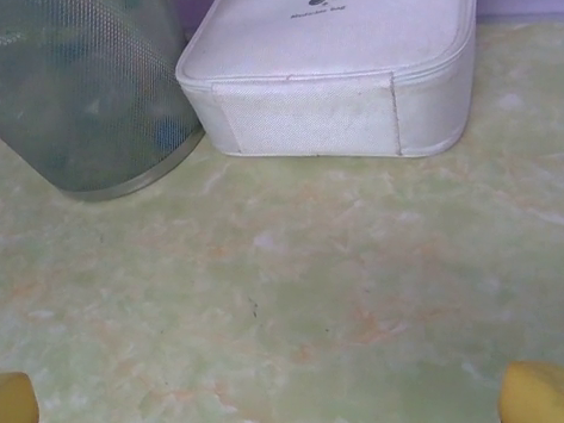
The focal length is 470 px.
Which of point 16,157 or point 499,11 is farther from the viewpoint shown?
point 16,157

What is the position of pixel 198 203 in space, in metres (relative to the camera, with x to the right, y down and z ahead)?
(-0.081, -0.008, 0.446)

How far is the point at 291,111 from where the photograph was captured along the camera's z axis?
39.6 centimetres

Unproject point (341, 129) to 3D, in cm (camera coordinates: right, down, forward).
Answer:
(5.0, -7.0, 39.8)

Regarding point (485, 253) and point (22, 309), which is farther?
point (22, 309)

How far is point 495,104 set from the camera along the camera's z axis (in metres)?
0.42

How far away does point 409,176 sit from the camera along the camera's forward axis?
0.40 m

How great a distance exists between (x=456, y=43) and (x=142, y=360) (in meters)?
0.34

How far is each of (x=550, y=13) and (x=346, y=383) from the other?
0.42 m

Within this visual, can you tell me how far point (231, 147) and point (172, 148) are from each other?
0.06 meters

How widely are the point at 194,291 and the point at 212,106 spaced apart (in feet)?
0.55

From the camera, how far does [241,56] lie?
16.17 inches

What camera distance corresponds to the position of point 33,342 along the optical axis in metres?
0.40

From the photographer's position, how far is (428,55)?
344mm

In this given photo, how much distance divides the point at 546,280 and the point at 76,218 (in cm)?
42.9

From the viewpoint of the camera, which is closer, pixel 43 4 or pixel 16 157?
pixel 43 4

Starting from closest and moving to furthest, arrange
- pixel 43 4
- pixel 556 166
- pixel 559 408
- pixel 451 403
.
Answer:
pixel 559 408, pixel 451 403, pixel 43 4, pixel 556 166

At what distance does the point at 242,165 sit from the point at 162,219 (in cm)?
9.5

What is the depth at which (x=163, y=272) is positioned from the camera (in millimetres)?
406

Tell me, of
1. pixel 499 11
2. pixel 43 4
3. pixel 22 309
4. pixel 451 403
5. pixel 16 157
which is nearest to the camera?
pixel 451 403

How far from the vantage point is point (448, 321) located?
316 millimetres

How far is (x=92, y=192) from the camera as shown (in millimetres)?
477

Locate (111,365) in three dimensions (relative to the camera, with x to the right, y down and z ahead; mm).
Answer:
(-136, 123, 363)
